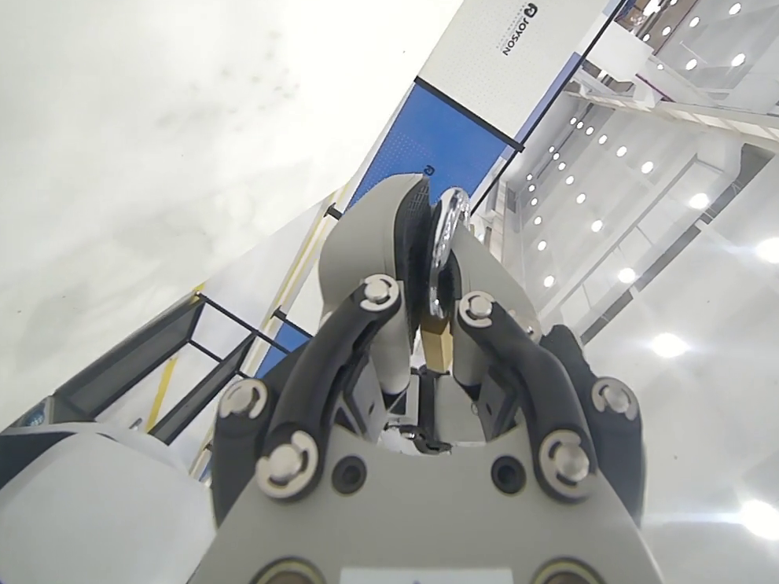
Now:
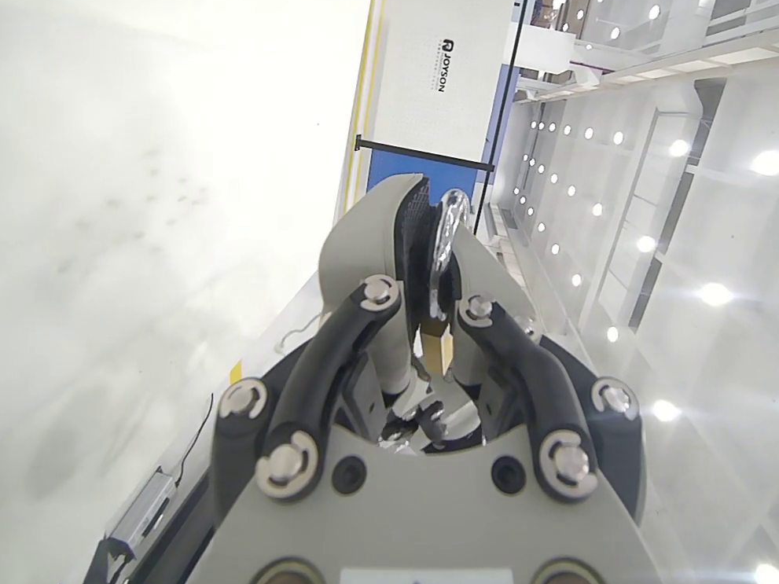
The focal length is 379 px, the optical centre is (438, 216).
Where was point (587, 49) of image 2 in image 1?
[658, 68]
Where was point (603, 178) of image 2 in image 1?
[615, 199]
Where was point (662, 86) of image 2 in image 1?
[711, 136]
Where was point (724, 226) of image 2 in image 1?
[705, 289]
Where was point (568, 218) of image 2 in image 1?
[566, 222]
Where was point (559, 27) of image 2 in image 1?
[640, 35]
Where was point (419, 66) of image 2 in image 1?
[495, 20]
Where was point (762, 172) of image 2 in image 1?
[764, 256]
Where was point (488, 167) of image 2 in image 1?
[518, 146]
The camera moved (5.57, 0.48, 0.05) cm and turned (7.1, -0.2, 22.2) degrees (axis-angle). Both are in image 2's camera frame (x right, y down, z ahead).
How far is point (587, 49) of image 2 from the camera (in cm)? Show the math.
In image 1: (658, 68)
Lens distortion: small
Corrected for the turn = (658, 68) rotated by (-7.1, 0.2, -22.2) degrees = (588, 51)
Shift in y = 51 - 49 = 2 px, too small to triangulate
Estimated depth ≈ 979.8 cm
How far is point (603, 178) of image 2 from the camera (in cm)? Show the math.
In image 1: (615, 199)
Lens distortion: small
Corrected for the turn = (615, 199) rotated by (-7.1, 0.2, -22.2) degrees = (605, 179)
Shift in x = 605 - 603 = 2 px, too small to triangulate
Estimated depth ≈ 978.2 cm
